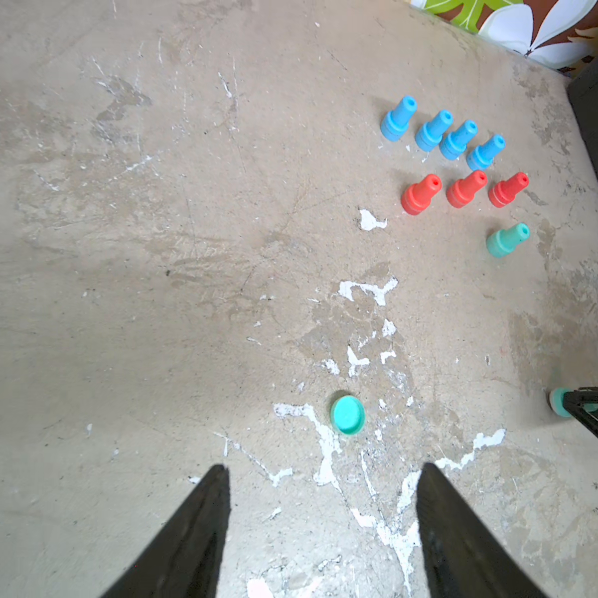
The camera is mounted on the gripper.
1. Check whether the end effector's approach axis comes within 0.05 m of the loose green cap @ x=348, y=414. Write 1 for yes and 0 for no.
0
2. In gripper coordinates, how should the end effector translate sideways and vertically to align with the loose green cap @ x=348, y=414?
Right: 0.016 m, then down: 0.102 m
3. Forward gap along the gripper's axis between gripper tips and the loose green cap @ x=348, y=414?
About 0.125 m
